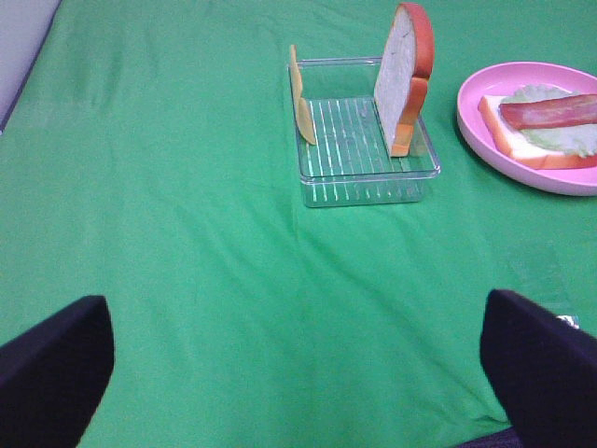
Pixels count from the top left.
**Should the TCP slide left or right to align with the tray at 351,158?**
In the photo, the tray at 351,158 is found to the right of the gripper.

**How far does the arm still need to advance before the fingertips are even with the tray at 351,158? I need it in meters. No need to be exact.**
The gripper's remaining advance to be level with the tray at 351,158 is 0.39 m.

